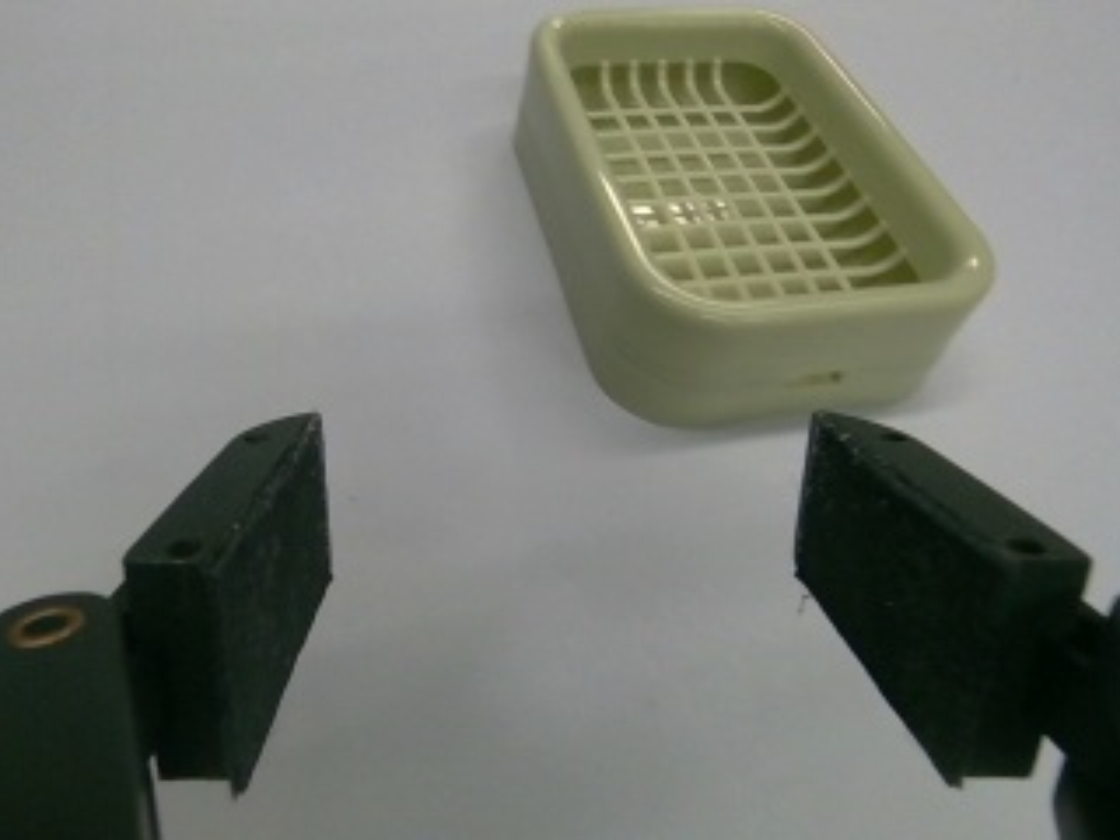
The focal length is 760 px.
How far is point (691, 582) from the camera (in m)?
0.150
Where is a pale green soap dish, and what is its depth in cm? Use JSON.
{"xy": [771, 257], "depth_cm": 18.6}
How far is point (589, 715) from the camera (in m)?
0.134
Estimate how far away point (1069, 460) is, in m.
0.175
